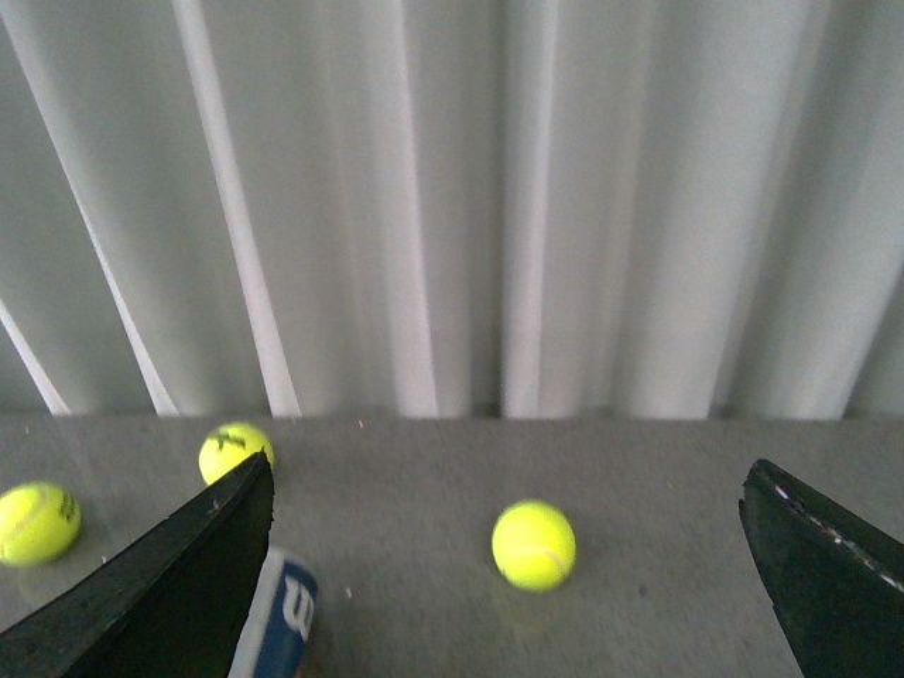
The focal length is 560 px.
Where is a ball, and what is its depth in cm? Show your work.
Pixel: (536, 543)
Edge pixels: (533, 500), (533, 592)
Size in the image = 592 − 500 = 92 px
Physical size ≈ 7.1 cm
Distance = focal length × physical size ÷ size in the image = 560 × 7.1 ÷ 92 = 43.2 cm
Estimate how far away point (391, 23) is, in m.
0.439
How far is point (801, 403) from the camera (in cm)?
64.9
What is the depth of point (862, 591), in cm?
7.3
